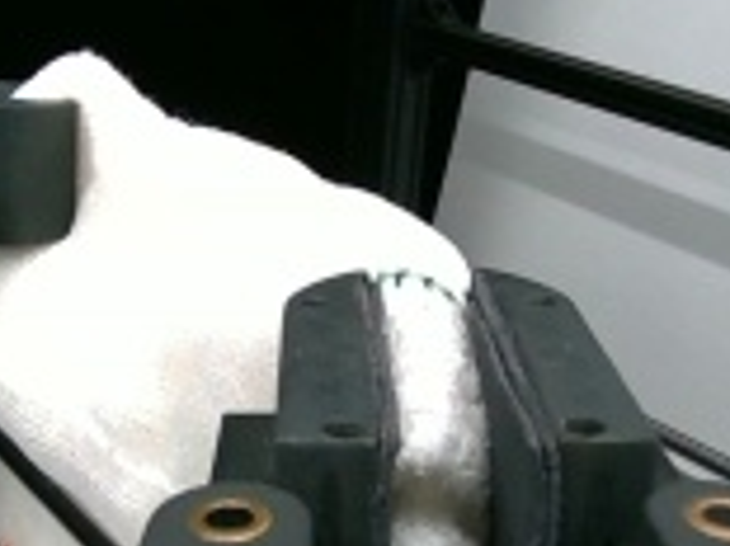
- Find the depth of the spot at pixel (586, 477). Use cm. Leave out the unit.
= 7.7
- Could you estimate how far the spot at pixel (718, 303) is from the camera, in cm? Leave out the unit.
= 139.8
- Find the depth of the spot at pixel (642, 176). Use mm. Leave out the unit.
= 1438
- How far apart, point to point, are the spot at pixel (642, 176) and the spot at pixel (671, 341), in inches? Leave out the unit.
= 9.4
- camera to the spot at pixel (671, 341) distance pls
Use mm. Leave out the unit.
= 1470
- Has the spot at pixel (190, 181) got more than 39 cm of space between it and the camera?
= no
